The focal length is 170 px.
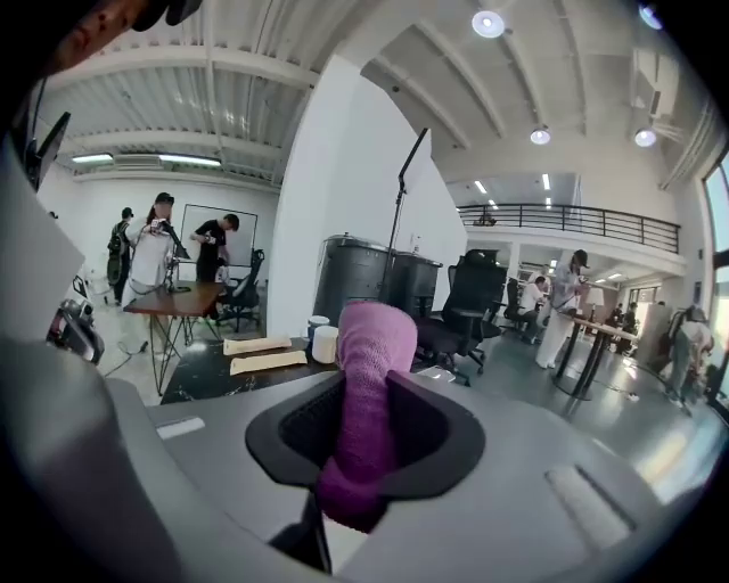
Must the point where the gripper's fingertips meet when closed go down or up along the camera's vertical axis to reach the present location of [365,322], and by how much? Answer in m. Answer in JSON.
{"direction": "up", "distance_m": 0.030}

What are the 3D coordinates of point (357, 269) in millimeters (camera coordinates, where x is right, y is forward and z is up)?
(-65, 1289, 137)

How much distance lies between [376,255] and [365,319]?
4.091 ft

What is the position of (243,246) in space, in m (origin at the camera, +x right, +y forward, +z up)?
(-2.111, 2.559, 0.706)

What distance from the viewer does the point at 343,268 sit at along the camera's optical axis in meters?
1.270

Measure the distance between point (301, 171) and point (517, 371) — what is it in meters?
2.743

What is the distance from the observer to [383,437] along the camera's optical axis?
0.292 ft

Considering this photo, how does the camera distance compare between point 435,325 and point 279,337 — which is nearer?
point 279,337

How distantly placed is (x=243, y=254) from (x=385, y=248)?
2.618 metres

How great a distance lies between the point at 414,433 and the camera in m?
0.075

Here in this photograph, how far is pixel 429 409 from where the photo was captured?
6.8 centimetres

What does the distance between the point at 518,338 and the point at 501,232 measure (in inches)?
129.60

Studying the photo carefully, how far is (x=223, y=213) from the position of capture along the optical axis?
2.283 meters

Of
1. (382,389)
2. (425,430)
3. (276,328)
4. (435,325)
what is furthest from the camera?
(435,325)

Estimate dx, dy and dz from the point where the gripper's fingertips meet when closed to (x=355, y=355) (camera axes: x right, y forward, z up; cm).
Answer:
(0.1, -0.3, 1.0)

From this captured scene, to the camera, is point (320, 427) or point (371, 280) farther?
point (371, 280)

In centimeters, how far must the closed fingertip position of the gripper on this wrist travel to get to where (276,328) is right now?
94.6

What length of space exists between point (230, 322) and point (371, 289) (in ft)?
7.269

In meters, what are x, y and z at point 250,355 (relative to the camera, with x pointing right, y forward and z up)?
(-0.344, 0.436, -0.204)

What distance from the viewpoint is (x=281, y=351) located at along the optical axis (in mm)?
498

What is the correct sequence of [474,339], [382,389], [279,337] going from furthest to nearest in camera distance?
[474,339], [279,337], [382,389]

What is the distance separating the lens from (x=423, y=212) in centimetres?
233.6

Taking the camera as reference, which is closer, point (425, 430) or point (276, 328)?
point (425, 430)

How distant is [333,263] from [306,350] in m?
0.855

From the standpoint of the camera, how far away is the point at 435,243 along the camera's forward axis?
259.1 centimetres

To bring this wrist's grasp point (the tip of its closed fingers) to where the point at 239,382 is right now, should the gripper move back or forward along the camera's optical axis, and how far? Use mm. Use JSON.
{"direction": "forward", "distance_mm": 219}

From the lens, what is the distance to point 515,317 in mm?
2620
